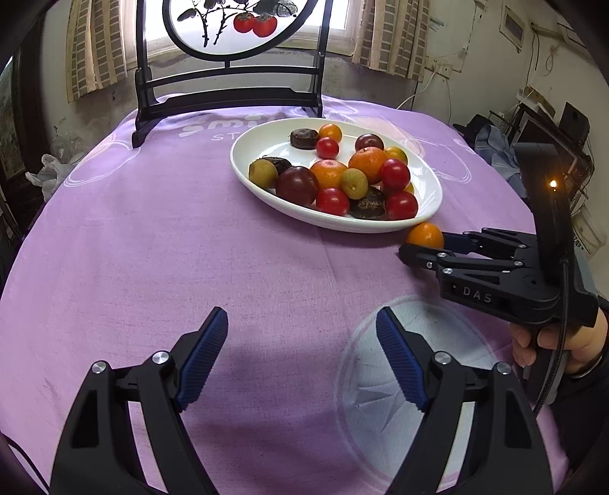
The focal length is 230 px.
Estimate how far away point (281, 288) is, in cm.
17.3
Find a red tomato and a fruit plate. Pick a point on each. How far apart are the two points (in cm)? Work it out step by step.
Red tomato: at (333, 201), depth ≈ 19.8 cm
Fruit plate: at (267, 139), depth ≈ 29.4 cm
Offset across the image ≈ 13.3 cm
Depth offset = 29.4 - 19.8 = 9.6 cm
Straight-line distance = √(offset across the image² + depth offset²) = √(13.3² + 9.6²) = 16.4 cm
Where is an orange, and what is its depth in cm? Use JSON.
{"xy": [371, 158], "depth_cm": 20.8}
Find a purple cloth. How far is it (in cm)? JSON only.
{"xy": [151, 236], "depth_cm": 18.8}
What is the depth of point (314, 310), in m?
0.165
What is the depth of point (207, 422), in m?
0.105
